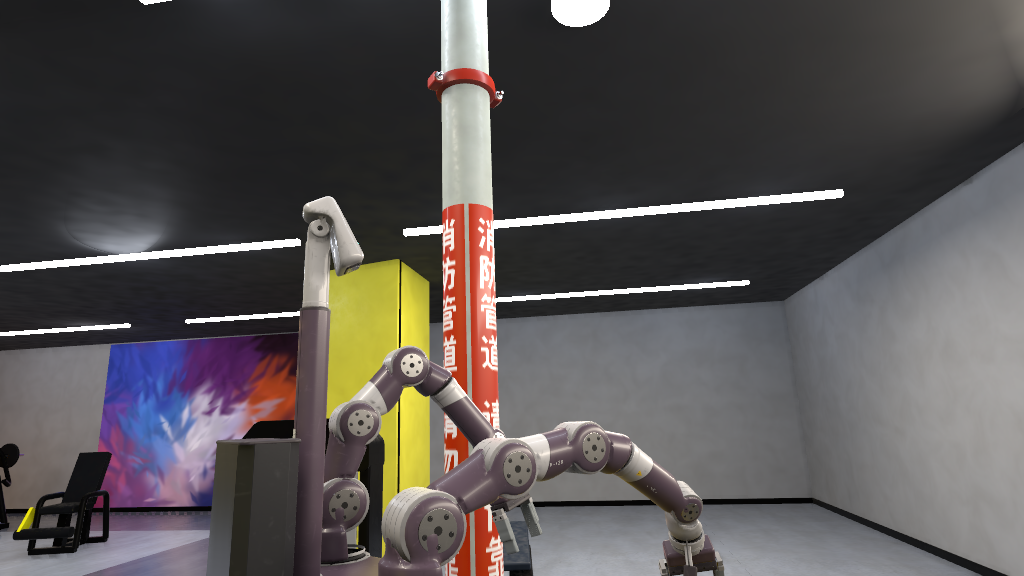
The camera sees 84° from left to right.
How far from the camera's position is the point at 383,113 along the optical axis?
313.6 cm

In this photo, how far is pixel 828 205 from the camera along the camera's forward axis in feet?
15.770

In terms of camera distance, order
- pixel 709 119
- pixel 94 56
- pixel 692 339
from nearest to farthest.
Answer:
pixel 94 56 < pixel 709 119 < pixel 692 339

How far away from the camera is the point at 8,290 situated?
6604 mm

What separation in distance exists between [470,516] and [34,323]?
9948 millimetres

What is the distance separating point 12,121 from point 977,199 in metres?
6.304

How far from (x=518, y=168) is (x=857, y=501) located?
235.61 inches

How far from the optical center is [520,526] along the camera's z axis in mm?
4643

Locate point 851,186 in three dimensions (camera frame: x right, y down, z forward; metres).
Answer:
(2.633, -0.787, 4.412)

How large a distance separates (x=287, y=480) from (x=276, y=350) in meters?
10.120

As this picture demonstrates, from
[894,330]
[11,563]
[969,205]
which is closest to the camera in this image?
[969,205]

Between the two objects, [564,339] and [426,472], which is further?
[564,339]

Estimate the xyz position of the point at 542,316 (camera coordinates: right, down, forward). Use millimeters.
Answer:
(509, 476, 9496)

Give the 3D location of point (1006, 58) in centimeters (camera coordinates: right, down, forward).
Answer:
(246.9, -114.6, 284.0)

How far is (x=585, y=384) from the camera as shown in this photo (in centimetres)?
913.9

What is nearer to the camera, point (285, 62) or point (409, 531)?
point (409, 531)

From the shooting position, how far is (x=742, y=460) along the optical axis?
8519 mm

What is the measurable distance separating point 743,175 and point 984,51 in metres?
1.530

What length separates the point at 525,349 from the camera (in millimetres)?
9422

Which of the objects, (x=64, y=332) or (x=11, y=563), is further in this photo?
(x=64, y=332)

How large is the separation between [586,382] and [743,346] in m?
2.502

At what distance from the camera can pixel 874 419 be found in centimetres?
616.3

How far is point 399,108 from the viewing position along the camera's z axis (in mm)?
3092
